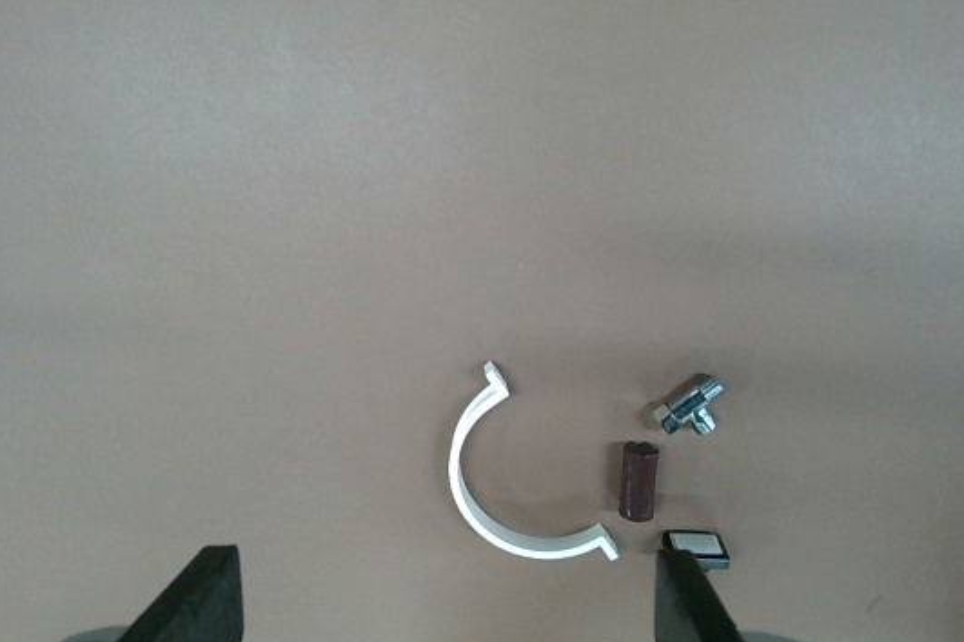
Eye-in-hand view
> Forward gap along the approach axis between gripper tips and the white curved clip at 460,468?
17.0 inches in the pointing direction.
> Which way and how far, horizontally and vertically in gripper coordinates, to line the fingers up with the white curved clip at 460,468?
It's 0.7 inches left and 4.0 inches down.
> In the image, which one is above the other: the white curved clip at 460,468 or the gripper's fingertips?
The white curved clip at 460,468 appears above the gripper's fingertips in the image.
